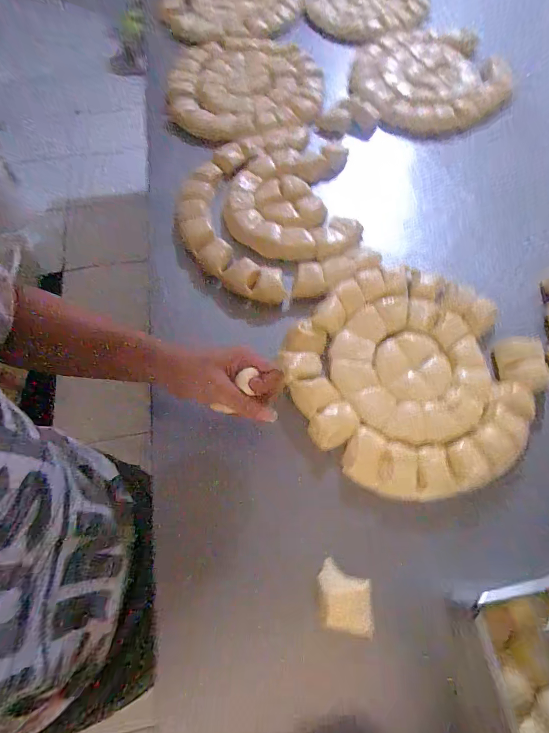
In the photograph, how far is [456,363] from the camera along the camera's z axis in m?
0.411

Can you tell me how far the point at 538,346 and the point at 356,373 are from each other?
212 millimetres

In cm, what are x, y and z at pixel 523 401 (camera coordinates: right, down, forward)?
(27.7, 3.9, 39.6)

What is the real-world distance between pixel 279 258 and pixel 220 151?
8.95 inches

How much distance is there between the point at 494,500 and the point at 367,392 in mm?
158

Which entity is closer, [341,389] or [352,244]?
[341,389]

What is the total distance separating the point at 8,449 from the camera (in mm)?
219

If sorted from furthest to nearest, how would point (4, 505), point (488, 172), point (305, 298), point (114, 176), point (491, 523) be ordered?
point (488, 172)
point (114, 176)
point (305, 298)
point (491, 523)
point (4, 505)

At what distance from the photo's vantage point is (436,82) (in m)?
0.646

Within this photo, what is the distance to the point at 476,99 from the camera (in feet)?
2.069

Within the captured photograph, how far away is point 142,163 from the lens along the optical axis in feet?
1.917

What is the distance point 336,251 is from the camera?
490 millimetres

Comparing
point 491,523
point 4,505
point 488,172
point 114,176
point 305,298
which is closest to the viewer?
point 4,505

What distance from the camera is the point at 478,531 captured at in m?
0.339

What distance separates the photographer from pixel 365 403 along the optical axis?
398 mm

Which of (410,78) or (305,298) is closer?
(305,298)

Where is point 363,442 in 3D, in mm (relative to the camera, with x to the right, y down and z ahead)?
(95, 81, 380)

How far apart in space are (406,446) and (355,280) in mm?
214

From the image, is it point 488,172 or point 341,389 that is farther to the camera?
point 488,172

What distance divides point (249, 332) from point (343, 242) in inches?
7.15

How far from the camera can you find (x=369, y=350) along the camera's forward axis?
0.423 m

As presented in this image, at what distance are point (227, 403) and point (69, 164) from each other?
524mm

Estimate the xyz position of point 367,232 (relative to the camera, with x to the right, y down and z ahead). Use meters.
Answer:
(0.216, -0.310, 0.829)
